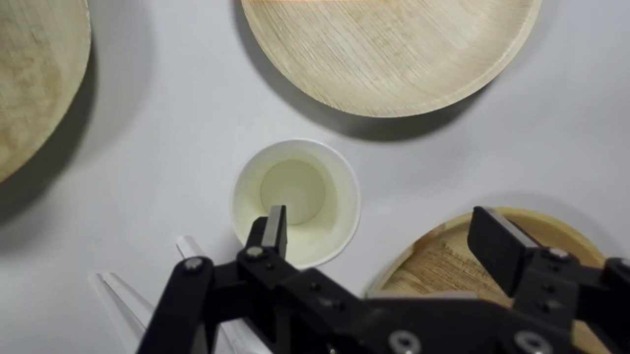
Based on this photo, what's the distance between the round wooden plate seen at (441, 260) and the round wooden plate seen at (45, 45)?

0.365m.

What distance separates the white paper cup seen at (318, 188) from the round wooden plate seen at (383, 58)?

0.122m.

